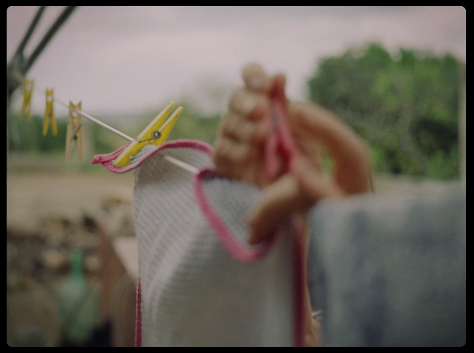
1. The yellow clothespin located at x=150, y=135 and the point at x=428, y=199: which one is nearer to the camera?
the point at x=428, y=199
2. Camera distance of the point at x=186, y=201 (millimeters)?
approximately 462 mm
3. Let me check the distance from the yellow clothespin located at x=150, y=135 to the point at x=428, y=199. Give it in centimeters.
approximately 23.6 cm
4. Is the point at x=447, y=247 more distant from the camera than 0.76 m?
nope
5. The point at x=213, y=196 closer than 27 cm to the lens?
nope
